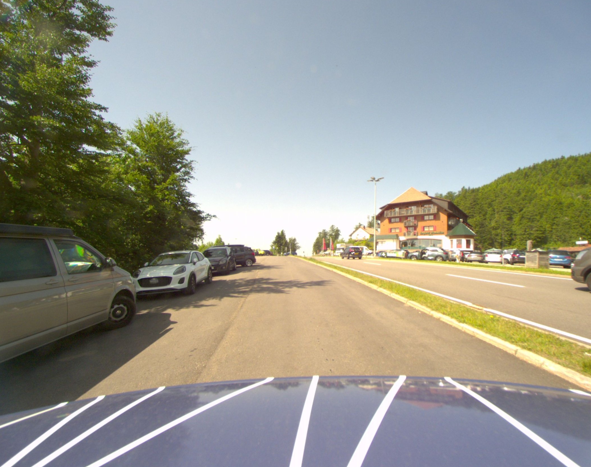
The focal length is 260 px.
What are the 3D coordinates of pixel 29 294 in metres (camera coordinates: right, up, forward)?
(-3.56, -0.84, 3.76)

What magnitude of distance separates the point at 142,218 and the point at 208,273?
714 centimetres

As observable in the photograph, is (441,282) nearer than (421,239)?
Yes

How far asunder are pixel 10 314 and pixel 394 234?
242 feet

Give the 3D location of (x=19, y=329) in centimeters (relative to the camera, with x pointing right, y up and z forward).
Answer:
(-350, -123, 353)

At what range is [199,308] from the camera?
7.42m

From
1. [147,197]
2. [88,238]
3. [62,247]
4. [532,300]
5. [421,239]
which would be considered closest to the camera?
[62,247]

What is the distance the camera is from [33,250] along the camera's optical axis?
4053 millimetres

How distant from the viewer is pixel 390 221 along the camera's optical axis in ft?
239

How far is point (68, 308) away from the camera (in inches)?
169

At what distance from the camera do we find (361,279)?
10788 millimetres

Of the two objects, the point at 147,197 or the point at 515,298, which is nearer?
the point at 515,298

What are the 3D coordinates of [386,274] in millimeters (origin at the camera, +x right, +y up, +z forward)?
(4821, -2182, 12998)

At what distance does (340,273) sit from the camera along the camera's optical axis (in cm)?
1349

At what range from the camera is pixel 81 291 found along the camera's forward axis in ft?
15.3

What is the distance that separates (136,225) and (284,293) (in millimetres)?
10081

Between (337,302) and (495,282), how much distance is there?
7238mm

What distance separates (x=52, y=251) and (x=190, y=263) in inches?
217

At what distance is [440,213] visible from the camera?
63.8m

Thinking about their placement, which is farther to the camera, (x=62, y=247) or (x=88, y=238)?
(x=88, y=238)

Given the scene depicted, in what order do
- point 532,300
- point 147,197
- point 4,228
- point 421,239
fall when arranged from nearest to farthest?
point 532,300
point 4,228
point 147,197
point 421,239

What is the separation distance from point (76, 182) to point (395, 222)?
72.7 metres

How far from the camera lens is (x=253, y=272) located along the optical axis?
16399 mm
